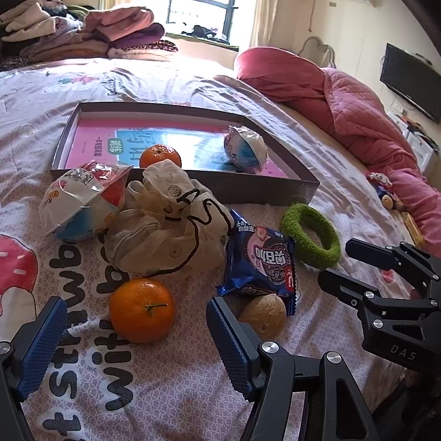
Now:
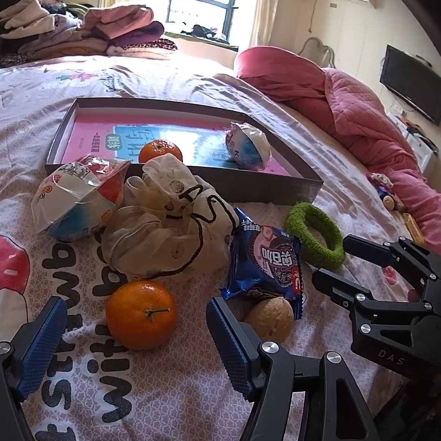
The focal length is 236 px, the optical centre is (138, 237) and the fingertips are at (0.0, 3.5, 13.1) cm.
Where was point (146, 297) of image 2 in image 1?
[145, 294]
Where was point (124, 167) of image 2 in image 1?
[126, 172]
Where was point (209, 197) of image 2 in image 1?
[205, 200]
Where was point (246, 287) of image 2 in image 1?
[240, 284]
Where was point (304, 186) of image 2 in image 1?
[300, 187]
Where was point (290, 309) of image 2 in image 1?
[283, 305]
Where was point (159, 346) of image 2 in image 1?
[159, 340]
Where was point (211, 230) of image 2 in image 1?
[207, 231]
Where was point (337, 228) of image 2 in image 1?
[332, 227]
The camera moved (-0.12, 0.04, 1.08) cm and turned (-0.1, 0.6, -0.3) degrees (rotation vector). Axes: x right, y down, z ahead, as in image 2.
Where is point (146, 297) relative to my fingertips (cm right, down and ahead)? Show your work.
Same point in image 1: (145, 294)
Lens distortion: small
With the camera's turn undone = (145, 294) rotated by (0.1, -0.6, 0.3) degrees = (142, 294)
Shift in x = 142 - 146 = -4 px, too small to triangulate
Estimated depth: about 11.6 cm
Right of the camera = (x - centre x) * depth / focal length = (146 - 138) * 11.6 / 236 = 0.4 cm
Down from the camera = (y - centre y) * depth / focal length = (297 - 237) * 11.6 / 236 = 2.9 cm
Offset = (right, down, depth) - fingertips = (0.4, 2.9, 11.6) - (0.0, 3.5, 13.1) = (0.4, -0.6, -1.5) cm
Would closing now pinch that exact spot? yes
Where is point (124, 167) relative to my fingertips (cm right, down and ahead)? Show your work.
Same point in image 1: (126, 172)
Lens distortion: small
With the camera's turn undone = (126, 172) rotated by (0.1, -0.6, 0.3) degrees = (124, 171)
Shift in y = 171 - 167 = 4 px, too small to triangulate
Estimated depth: about 15.0 cm
Right of the camera: about -0.9 cm
Down from the camera: about -4.7 cm
Offset = (right, down, depth) - fingertips = (-0.9, -4.7, 15.0) - (0.0, 3.5, 13.1) = (-0.9, -8.2, 1.9) cm
Would closing now pinch that exact spot? no
